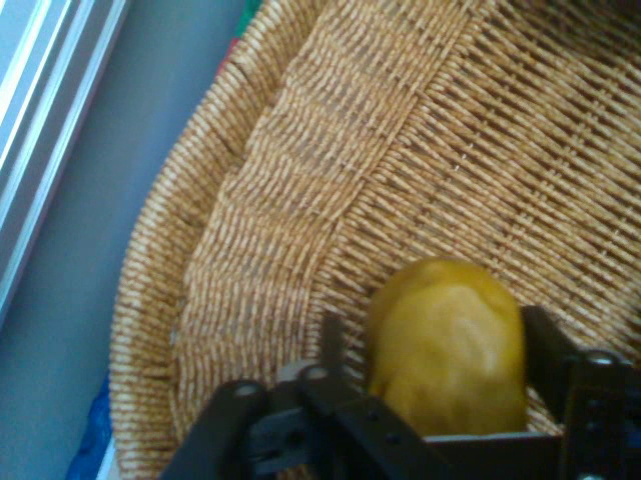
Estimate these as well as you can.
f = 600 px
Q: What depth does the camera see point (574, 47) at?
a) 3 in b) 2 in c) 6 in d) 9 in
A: d
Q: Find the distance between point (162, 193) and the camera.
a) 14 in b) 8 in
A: b
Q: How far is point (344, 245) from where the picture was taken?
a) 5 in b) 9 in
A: b
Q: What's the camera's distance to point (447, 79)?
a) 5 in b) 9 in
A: b
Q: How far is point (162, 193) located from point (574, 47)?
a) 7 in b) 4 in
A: a
